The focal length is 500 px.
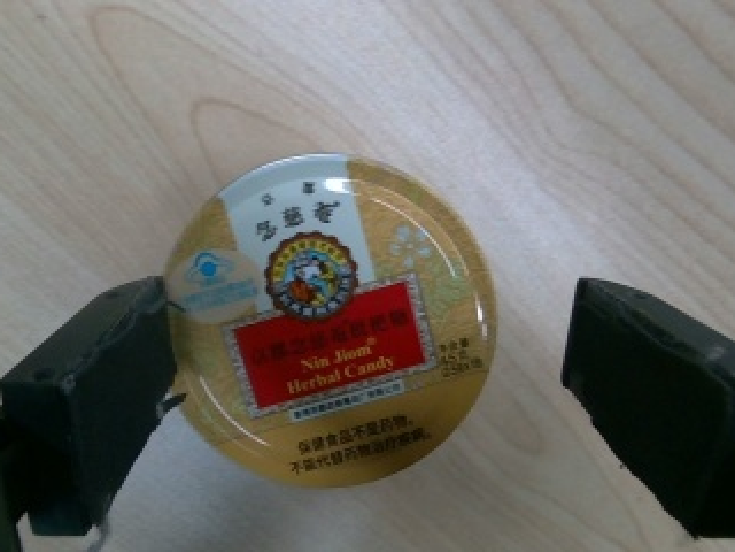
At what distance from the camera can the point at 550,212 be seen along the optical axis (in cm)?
12.9

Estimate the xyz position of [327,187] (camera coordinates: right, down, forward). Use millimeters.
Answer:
(-6, -14, 79)

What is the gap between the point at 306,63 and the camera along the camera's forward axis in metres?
0.116

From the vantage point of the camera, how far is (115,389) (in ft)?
0.228

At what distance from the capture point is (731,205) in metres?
0.135

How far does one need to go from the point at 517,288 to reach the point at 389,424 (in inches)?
2.06

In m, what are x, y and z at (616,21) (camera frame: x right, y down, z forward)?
(0.059, -0.060, 0.123)

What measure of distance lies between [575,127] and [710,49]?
37 mm

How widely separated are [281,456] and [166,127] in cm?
7.9

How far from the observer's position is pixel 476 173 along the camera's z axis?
4.92 inches

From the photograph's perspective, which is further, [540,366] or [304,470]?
[540,366]

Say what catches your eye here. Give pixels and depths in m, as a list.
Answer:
- round gold candy tin [331, 318]: 0.084 m

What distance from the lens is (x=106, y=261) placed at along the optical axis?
0.385 feet

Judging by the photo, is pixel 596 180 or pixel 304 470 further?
pixel 596 180

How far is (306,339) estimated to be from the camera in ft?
0.292

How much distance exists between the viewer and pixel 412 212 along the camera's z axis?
0.267 ft

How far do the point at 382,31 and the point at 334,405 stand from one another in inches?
3.36

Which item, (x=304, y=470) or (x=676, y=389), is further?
(x=304, y=470)
